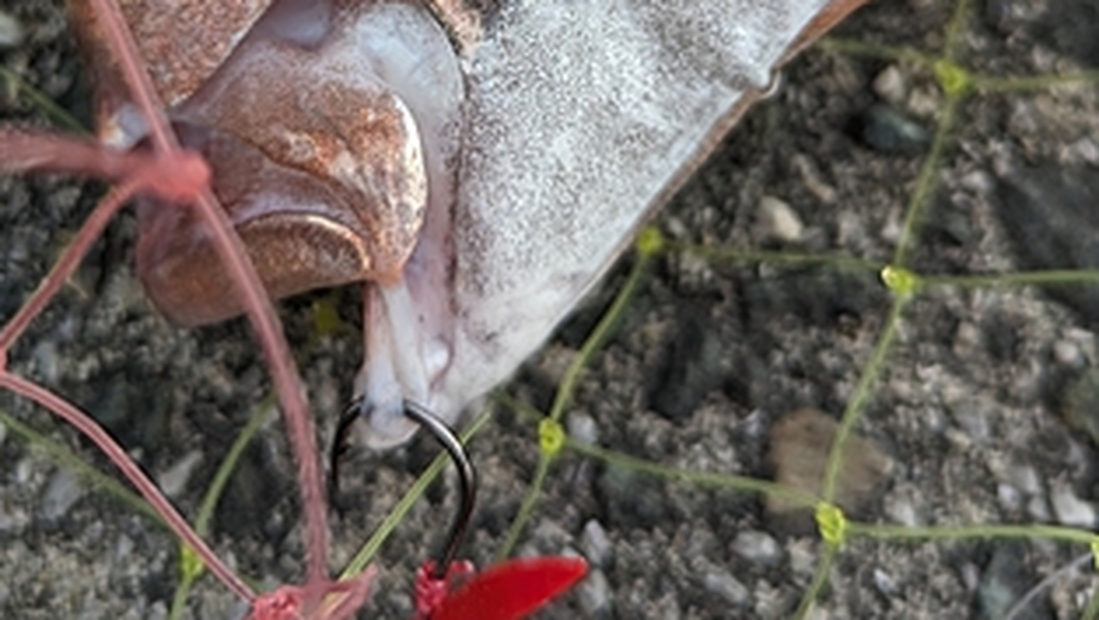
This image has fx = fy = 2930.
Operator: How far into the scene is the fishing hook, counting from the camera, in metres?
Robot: 0.265
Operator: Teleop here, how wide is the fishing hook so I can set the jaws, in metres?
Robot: 0.013
